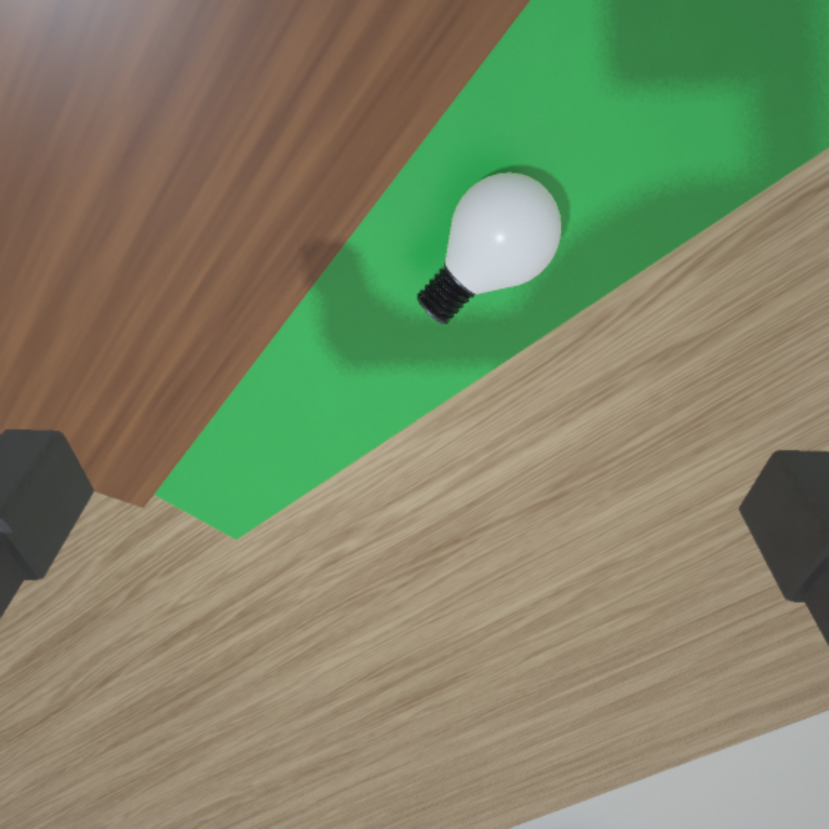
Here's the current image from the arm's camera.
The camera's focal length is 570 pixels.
Operator: Along the gripper's pointing direction, how far is the fingertip plane from the bulb?
Robot: 88 mm
Operator: Are the gripper and the surface at (x=581, y=15) aligned to within 30 mm?
Robot: no
Operator: Camera-to-surface at (x=354, y=416) range?
Robot: 225 mm
Operator: How far am I from the surface at (x=105, y=237), measured at the fingertips?
Robot: 135 mm
Operator: I'm aiming for the bulb: left or right from here?
Robot: right
Operator: Along the gripper's pointing direction, would the surface at (x=581, y=15) lie beyond a 60 mm advance?
Robot: yes
